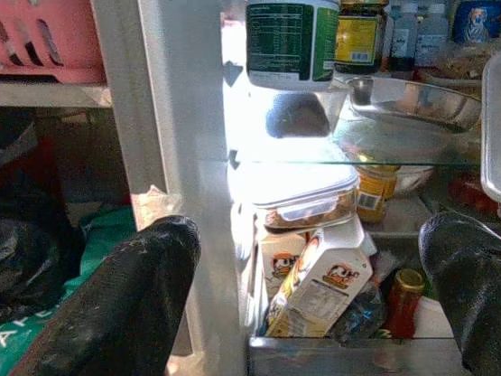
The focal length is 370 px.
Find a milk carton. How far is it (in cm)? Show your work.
Pixel: (330, 271)
Edges: (295, 264), (348, 304)
Apparent span = √((348 − 295)² + (304 − 264)²) = 66 px
Physical span ≈ 8.4 cm
Distance = focal length × physical span ÷ apparent span = 370 × 8.4 ÷ 66 = 47.1 cm
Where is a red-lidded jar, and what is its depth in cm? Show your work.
Pixel: (407, 289)
Edges: (388, 300), (417, 306)
Apparent span = √((417 − 388)² + (306 − 300)²) = 30 px
Physical span ≈ 3.6 cm
Distance = focal length × physical span ÷ apparent span = 370 × 3.6 ÷ 30 = 44.4 cm
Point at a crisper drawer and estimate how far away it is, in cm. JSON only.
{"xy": [281, 361], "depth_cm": 49.4}
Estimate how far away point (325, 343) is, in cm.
47.9
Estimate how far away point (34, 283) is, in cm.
49.9
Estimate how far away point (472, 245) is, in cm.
8.0
